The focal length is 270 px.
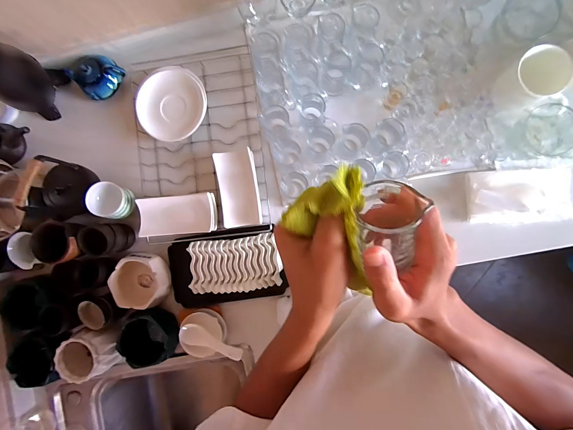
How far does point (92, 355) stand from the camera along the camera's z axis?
20.77 inches

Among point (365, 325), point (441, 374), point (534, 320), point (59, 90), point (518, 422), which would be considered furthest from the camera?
point (534, 320)

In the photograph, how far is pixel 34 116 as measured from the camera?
616 mm

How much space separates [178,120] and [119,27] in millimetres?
209

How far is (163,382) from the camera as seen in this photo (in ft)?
2.598

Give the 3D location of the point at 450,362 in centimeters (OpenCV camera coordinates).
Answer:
(15.8, 14.2, 25.9)

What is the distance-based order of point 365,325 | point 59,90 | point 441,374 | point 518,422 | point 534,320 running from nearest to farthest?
1. point 518,422
2. point 441,374
3. point 365,325
4. point 59,90
5. point 534,320

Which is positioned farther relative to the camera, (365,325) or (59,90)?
(59,90)

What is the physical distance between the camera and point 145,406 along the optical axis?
0.772m

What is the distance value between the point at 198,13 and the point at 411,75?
0.445m

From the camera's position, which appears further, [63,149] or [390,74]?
[63,149]

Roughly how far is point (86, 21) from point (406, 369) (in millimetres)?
771

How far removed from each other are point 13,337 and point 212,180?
563mm

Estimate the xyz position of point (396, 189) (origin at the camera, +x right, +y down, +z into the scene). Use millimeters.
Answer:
(84, -19, 207)

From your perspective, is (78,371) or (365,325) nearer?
(365,325)

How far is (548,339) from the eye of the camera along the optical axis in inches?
59.98

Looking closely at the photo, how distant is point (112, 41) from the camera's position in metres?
0.565

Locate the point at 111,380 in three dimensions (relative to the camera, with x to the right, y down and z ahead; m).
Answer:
(-0.411, 0.389, 0.633)

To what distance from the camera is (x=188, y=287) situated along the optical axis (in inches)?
21.48

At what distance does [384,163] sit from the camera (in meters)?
0.552

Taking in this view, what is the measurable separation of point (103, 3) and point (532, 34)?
797 millimetres

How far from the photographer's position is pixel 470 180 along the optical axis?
525mm

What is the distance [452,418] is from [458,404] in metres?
0.014
